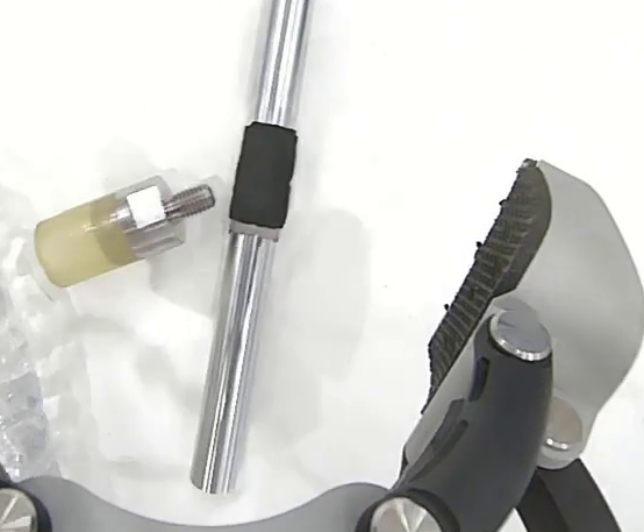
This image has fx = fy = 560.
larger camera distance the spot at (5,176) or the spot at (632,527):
The spot at (632,527).
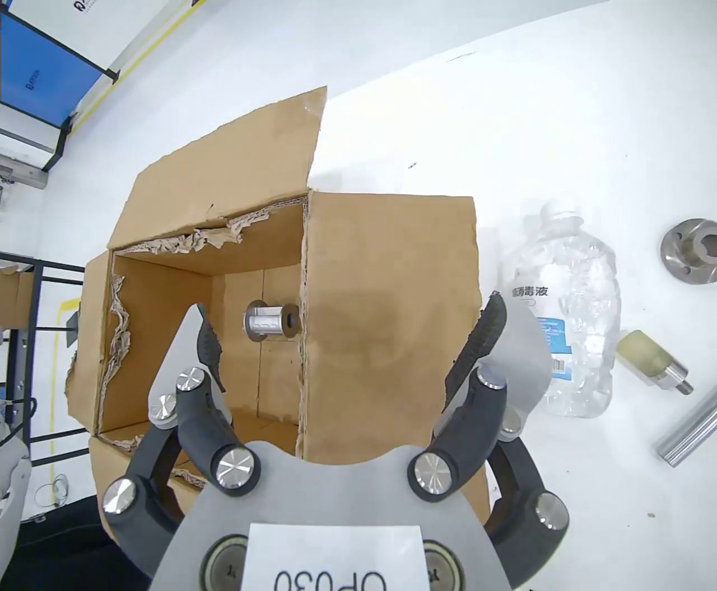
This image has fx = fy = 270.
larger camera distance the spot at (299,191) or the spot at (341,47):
The spot at (341,47).
